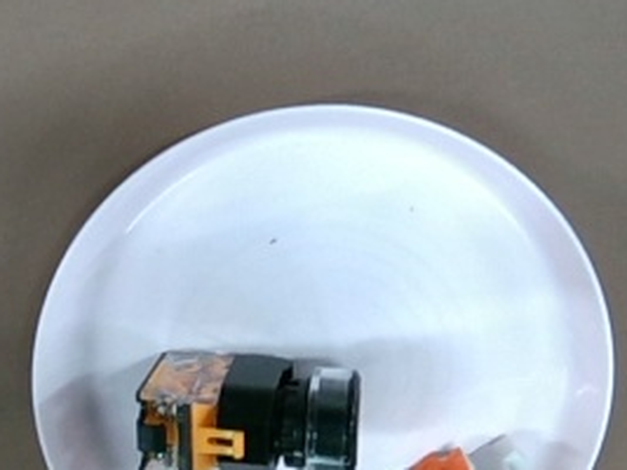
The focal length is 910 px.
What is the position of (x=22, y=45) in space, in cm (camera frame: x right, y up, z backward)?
(-8.9, 5.8, -27.2)

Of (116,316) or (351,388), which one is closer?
(351,388)

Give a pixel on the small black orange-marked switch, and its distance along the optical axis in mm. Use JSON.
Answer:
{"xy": [243, 417], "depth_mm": 268}

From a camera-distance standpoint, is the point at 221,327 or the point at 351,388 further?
the point at 221,327

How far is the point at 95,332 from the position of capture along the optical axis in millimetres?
293

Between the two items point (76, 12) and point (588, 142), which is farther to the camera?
point (588, 142)

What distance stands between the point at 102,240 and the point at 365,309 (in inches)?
3.45

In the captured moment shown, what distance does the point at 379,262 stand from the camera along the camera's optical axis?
0.295m

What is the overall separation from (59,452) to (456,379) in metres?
0.133

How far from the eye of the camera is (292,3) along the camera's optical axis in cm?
27.4

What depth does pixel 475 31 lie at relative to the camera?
0.280 m

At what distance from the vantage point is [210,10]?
273mm

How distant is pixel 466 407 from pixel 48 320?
141 millimetres

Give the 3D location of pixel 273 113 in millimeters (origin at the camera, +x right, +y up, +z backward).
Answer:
(-12, 36, -266)

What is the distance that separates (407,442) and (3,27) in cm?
18.8

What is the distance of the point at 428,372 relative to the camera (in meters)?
0.306

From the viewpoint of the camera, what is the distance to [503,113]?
11.30 inches

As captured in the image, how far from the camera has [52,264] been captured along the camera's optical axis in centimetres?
29.0
